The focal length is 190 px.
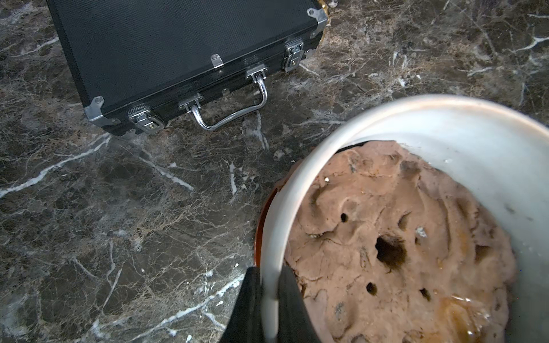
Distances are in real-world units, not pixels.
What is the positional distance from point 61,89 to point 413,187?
0.426 metres

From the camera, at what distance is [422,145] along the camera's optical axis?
0.418ft

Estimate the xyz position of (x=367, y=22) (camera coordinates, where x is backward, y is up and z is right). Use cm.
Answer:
(-31.3, 21.9, 15.9)

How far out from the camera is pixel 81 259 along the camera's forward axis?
23.4 centimetres

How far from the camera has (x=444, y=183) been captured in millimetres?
134

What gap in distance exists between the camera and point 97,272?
9.16 inches

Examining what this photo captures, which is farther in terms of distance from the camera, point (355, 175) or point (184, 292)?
point (184, 292)

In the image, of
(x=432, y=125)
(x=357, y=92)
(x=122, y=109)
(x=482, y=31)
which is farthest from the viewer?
(x=482, y=31)

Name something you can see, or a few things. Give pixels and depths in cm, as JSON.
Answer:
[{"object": "black case", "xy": [178, 44], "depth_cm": 22.2}]

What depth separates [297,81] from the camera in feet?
0.947

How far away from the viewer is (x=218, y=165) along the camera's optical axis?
0.262m

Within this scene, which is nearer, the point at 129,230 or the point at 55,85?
the point at 129,230

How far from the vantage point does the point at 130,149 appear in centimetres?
25.9

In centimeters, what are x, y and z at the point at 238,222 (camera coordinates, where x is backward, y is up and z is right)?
(-25.2, -6.8, -4.1)

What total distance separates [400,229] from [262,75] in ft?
0.740

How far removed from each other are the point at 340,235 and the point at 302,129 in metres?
0.177

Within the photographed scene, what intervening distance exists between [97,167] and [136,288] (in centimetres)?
15.3

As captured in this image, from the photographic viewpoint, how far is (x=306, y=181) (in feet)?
0.290
